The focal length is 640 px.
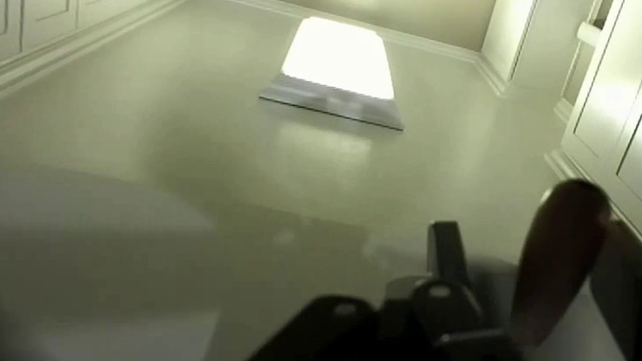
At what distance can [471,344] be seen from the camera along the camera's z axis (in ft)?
0.326

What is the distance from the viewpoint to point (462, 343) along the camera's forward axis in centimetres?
10.0

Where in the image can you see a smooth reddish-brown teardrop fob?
(565, 252)

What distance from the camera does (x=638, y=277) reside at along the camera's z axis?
0.130 metres

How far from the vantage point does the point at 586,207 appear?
14.9cm

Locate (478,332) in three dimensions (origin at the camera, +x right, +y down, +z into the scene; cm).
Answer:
(2.6, 2.5, 10.1)

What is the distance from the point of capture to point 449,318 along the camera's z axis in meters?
0.115

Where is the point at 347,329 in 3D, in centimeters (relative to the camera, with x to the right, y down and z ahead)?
(0.5, 2.7, 11.4)

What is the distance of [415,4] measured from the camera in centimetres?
410.5

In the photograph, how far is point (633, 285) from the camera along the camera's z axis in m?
0.131

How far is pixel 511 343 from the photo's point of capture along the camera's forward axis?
0.327 ft
